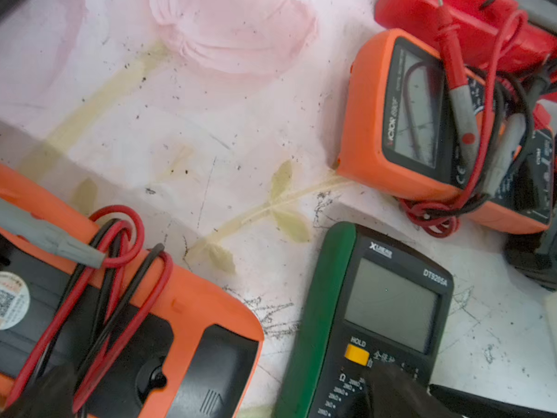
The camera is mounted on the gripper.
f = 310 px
Input: If I'm looking through this camera, how far away is the surface at x=168, y=313? Round it.
Output: about 12 cm
Input: If I'm looking through this camera, how far away is the surface at x=191, y=297? Round it.
Output: about 13 cm
Input: If I'm looking through this camera, how far away is the surface at x=334, y=93? Round it.
Output: about 22 cm
Input: If I'm looking through this camera, how far away is the orange analog meter @ x=406, y=119? Round it.
Output: about 19 cm
Input: If I'm looking through this camera, how far away is the orange multimeter @ x=15, y=302? Round it.
Output: about 10 cm
Input: If I'm looking through this camera, how far away is the surface at x=150, y=155? Round it.
Output: about 17 cm
